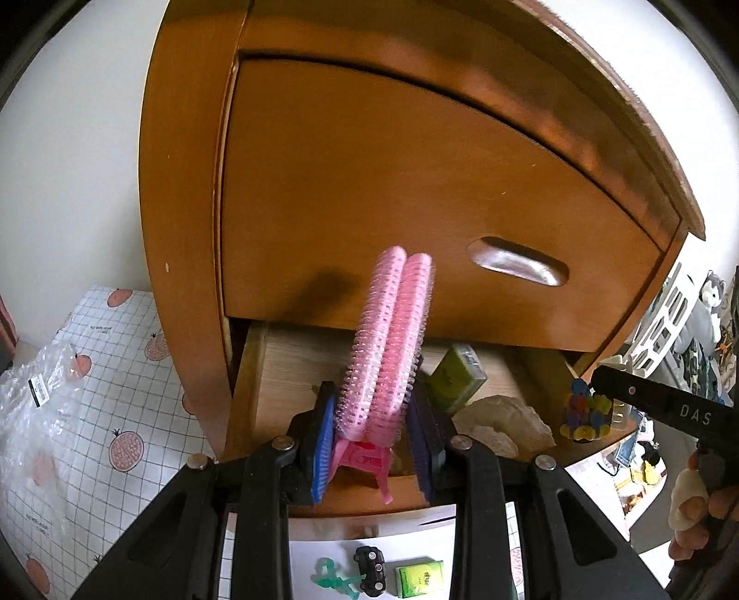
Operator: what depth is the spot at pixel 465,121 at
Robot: 9.8 cm
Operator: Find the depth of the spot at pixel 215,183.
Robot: 10.0 cm
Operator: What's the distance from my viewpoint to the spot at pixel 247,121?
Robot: 8.8 cm
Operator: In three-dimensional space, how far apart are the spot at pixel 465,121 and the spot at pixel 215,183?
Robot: 11.2 cm
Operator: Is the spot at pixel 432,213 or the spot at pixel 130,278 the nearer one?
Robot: the spot at pixel 432,213
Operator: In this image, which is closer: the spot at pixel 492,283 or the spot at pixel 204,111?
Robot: the spot at pixel 204,111
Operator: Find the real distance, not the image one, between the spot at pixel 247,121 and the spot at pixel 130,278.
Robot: 62.4 cm
